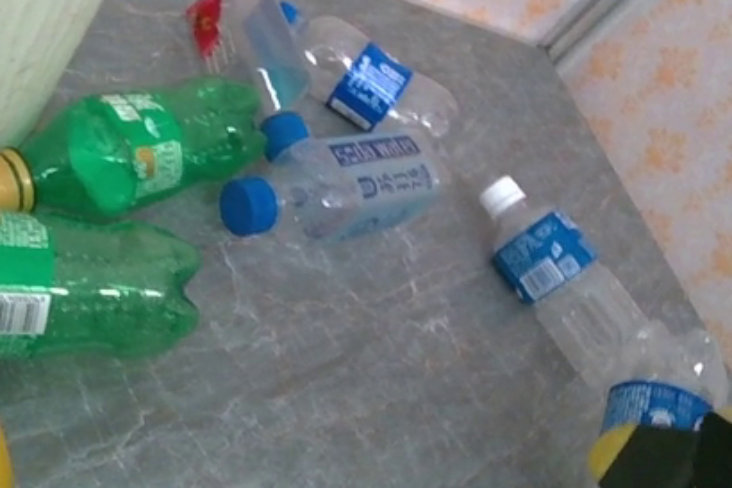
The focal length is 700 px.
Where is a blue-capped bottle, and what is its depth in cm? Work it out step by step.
Position in the image: (359, 81)
Endpoints: (336, 112), (380, 46)
Apparent size = √((380 - 336)² + (112 - 46)²) = 79 px
Physical size ≈ 5.8 cm
Depth = focal length × physical size / apparent size = 700 × 5.8 / 79 = 51.4 cm
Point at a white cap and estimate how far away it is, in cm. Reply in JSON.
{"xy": [502, 195], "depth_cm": 52.8}
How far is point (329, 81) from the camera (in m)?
0.51
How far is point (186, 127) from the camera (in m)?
0.36
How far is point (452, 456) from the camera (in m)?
0.41
